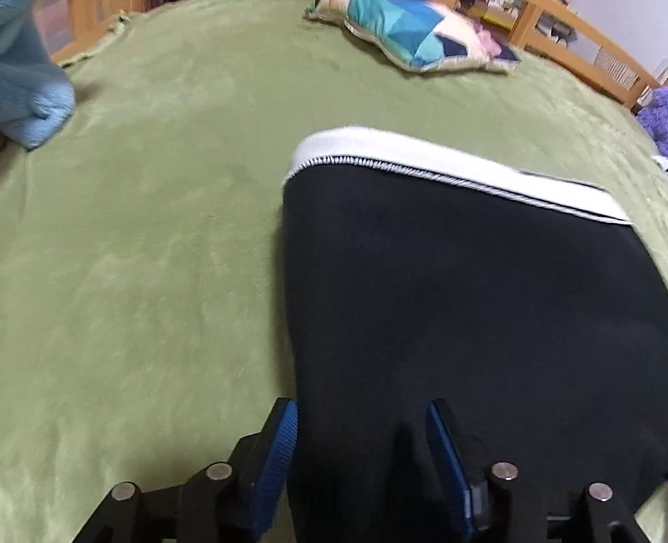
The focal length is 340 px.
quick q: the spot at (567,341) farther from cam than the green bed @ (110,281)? no
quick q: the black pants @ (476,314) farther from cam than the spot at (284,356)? no
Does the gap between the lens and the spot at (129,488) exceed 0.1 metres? no
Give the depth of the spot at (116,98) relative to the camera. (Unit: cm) Roughly 34.8 centimetres from the viewpoint.
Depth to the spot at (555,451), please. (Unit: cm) I'd say 12.1 centimetres.
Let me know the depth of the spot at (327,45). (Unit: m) That's 0.490 metres.
